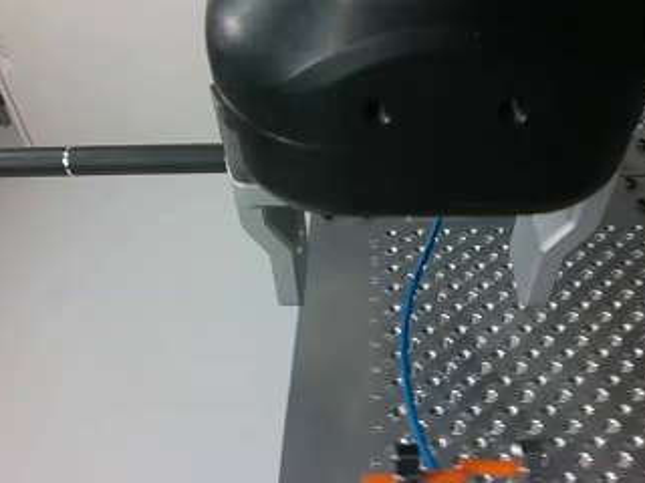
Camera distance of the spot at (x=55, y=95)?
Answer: 1.81 m.
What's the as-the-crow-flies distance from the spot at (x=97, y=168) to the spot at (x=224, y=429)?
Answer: 0.58 m.
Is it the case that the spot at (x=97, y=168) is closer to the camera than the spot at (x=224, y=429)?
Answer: Yes.
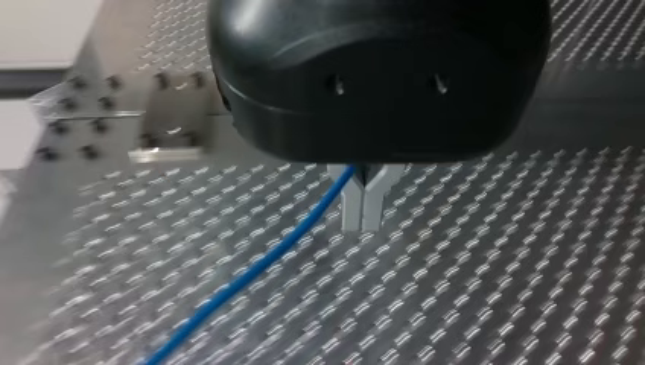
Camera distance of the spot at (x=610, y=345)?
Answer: 0.26 m.
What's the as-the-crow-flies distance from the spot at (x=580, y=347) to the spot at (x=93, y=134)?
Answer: 0.36 m.
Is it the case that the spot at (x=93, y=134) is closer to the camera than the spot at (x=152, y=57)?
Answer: Yes.
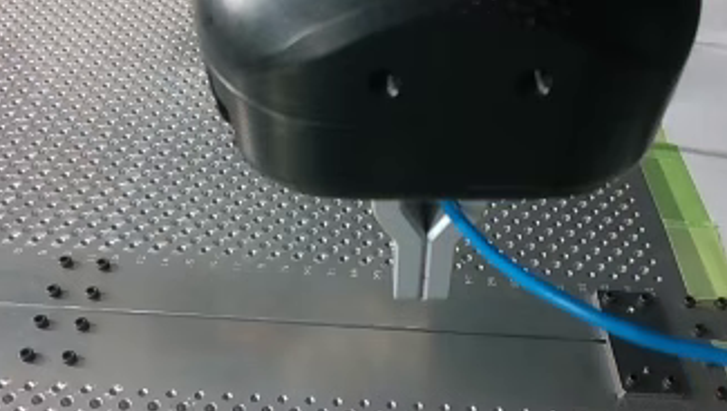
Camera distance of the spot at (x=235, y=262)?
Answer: 0.58 m.
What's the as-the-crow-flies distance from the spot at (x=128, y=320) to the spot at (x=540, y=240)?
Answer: 0.36 m.
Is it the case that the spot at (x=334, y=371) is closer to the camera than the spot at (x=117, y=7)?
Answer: Yes.
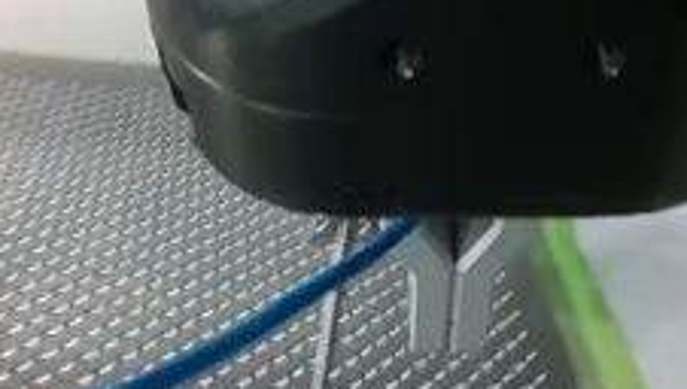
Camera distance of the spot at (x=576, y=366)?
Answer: 0.53 m.
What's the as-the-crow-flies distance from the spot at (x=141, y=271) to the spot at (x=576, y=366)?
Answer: 0.27 m.
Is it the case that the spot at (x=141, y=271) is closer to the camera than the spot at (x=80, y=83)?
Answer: Yes.
